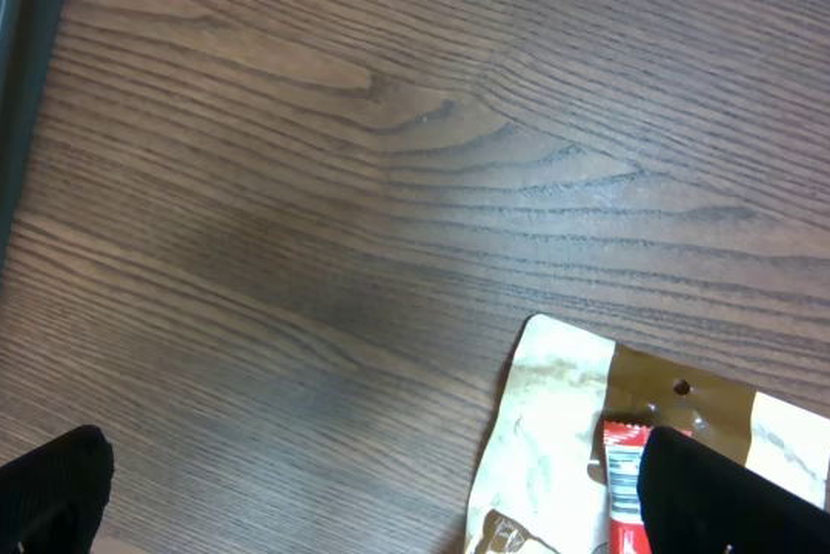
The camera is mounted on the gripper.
Going 300 millimetres along the direction the fingers point: short of the packet at pixel (583, 382) still? (Y/N)
N
For alignment with the packet at pixel (583, 382), what lateral step should the arm take? Reply in plain English.
105 millimetres right.
